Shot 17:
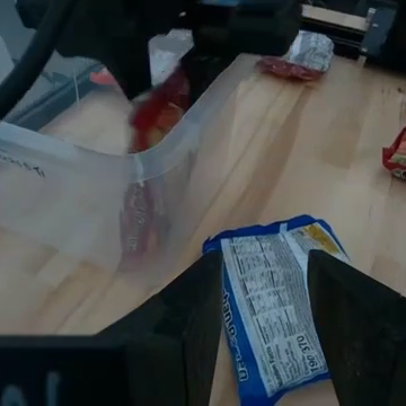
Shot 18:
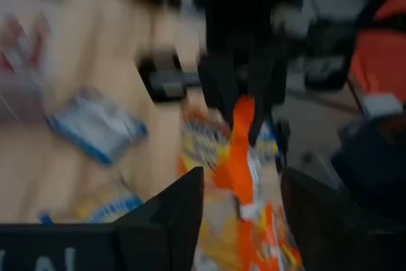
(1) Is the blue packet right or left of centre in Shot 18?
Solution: left
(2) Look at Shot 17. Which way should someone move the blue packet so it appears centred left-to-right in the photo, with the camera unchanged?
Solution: left
